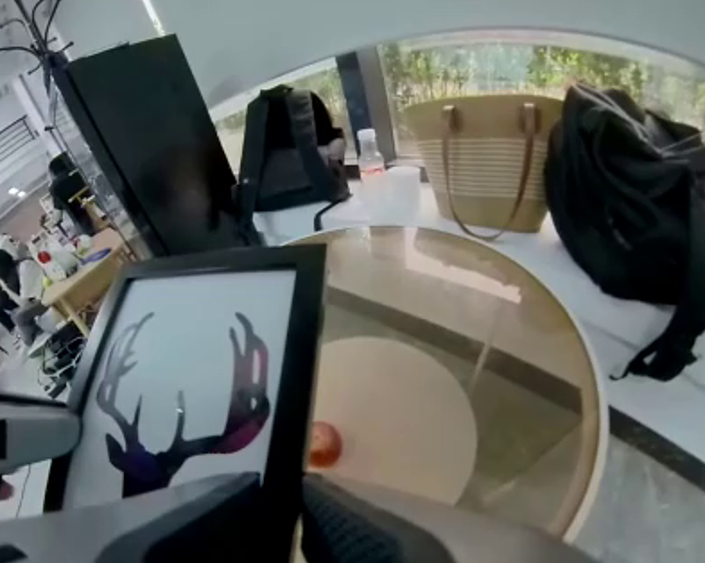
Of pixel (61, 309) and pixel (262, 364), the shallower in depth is pixel (262, 364).
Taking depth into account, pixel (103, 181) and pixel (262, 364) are 88.0 cm apart.
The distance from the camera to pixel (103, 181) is 57.9 cm.
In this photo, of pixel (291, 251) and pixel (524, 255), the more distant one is pixel (524, 255).
